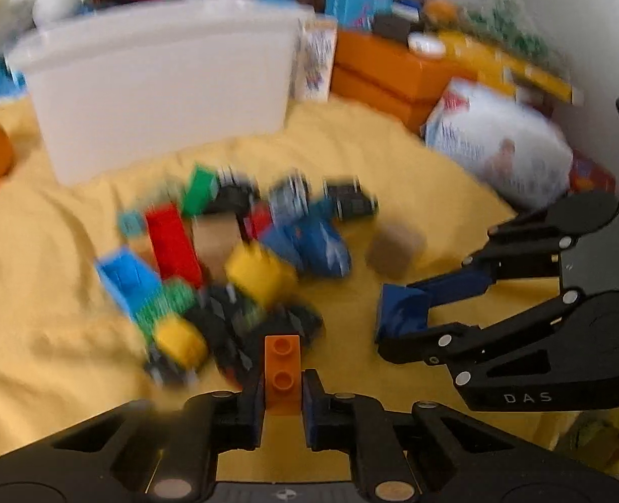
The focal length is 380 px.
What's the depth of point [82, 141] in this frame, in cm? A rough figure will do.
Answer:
Close to 26 centimeters.
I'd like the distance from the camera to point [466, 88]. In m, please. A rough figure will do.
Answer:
0.37 meters from the camera.
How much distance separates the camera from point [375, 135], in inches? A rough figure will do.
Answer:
Its depth is about 16 inches.
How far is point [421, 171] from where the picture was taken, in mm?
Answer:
Close to 357 millimeters.
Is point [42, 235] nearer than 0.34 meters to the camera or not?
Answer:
Yes.
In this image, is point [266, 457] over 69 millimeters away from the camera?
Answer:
Yes.
